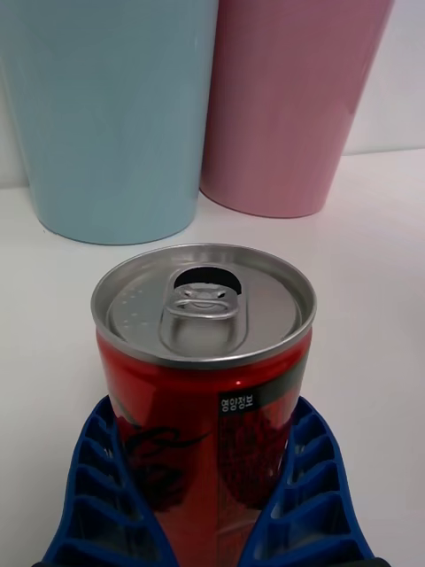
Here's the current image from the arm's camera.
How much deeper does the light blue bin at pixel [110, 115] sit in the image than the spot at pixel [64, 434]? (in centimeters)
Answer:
The depth gap between the spot at pixel [64, 434] and the farther light blue bin at pixel [110, 115] is 7.4 cm.
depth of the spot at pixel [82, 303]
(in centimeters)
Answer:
Measured from the camera, the spot at pixel [82, 303] is 23.1 cm away.
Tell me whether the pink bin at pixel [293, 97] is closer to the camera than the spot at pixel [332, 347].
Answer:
Nope
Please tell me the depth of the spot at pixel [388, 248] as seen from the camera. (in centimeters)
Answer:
The z-distance from the camera to the spot at pixel [388, 248] is 33.5 cm.
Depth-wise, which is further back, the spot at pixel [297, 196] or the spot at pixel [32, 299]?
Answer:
Comparing the spot at pixel [297, 196] with the spot at pixel [32, 299], the object at greater depth is the spot at pixel [297, 196].
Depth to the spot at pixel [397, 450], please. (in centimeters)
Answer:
The distance between the camera and the spot at pixel [397, 450] comes out to 16.6 cm.
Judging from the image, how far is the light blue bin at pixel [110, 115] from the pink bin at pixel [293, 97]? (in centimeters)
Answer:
The light blue bin at pixel [110, 115] and the pink bin at pixel [293, 97] are 15.7 cm apart.
